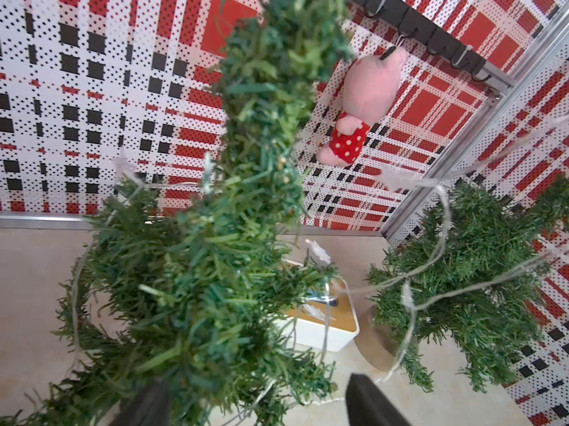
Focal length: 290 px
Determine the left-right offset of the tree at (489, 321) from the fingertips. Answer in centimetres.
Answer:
right: 31.8 centimetres
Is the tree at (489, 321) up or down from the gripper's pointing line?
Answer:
down
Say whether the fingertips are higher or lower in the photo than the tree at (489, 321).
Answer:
lower
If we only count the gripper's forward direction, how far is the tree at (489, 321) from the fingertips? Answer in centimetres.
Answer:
roughly 23.4 centimetres
